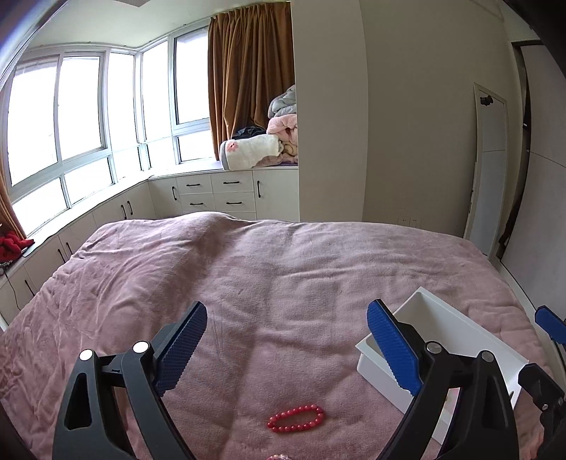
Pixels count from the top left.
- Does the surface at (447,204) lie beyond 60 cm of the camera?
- yep
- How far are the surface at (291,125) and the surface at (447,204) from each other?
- approximately 119.1 cm
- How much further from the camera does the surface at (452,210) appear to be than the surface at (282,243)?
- approximately 48.3 cm
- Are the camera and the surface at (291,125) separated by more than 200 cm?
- nope
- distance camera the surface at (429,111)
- approximately 87.7 cm
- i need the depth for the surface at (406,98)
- approximately 87.2 cm
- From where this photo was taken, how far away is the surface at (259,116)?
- approximately 163.7 cm
